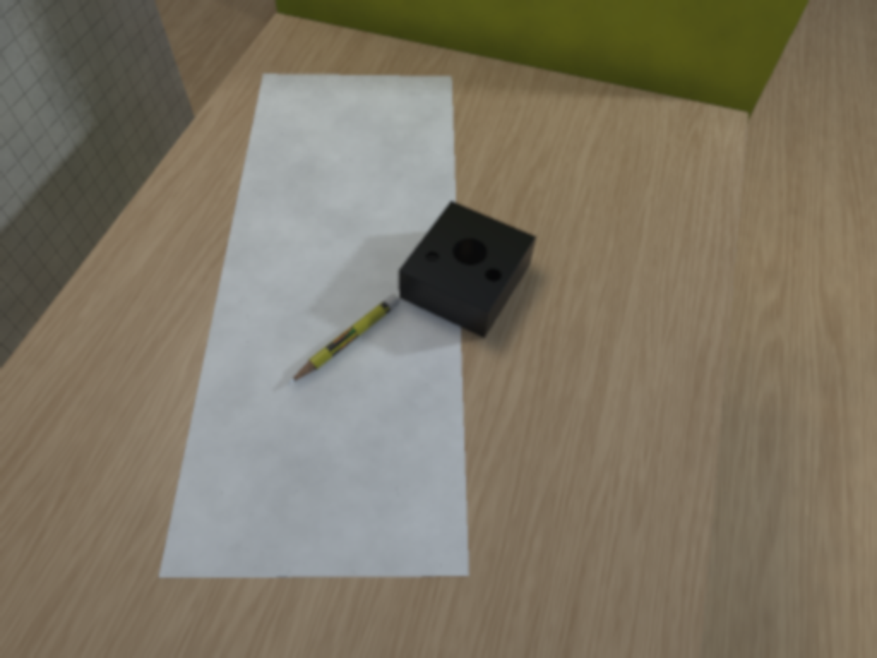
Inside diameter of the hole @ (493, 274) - 1.7 cm
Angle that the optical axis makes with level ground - 57 degrees
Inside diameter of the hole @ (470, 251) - 3.6 cm
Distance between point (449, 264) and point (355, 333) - 11.4 cm
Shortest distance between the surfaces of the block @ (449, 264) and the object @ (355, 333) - 0.6 cm
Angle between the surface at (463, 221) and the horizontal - 0 degrees
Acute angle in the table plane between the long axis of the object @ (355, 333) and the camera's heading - 42 degrees
